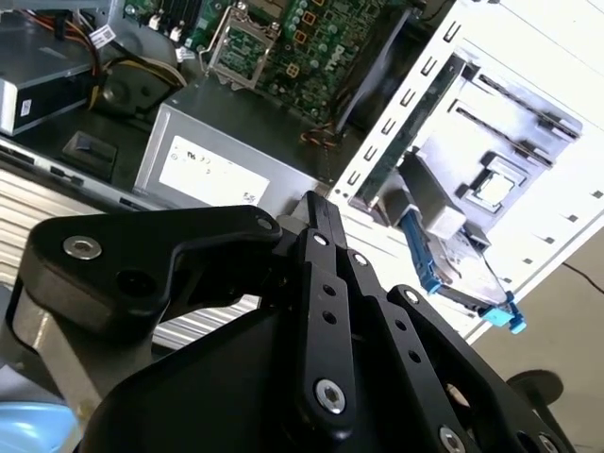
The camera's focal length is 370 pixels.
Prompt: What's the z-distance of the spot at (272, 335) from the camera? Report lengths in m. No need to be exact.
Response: 0.08 m

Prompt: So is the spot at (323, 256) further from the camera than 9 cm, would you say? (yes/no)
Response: yes

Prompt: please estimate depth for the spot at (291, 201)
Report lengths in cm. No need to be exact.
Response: 30 cm

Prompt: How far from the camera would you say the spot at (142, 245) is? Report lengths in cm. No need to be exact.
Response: 8 cm

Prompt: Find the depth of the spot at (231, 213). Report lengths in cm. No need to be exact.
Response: 11 cm

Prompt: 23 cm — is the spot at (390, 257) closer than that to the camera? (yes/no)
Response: no

